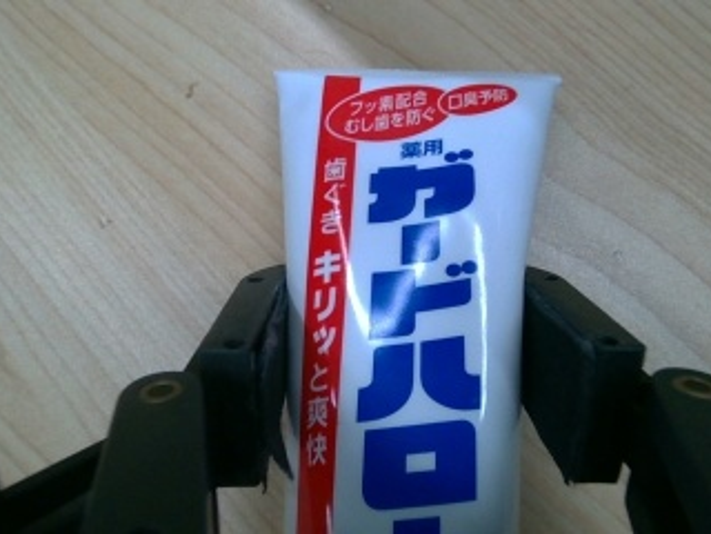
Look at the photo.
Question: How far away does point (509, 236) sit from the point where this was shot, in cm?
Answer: 7.9 cm

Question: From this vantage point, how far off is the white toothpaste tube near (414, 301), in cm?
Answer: 7.7 cm

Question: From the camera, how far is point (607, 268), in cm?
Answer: 11.2 cm

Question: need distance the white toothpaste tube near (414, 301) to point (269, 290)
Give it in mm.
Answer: 25 mm

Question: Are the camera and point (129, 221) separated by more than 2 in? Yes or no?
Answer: Yes

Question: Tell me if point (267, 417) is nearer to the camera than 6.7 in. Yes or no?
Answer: Yes

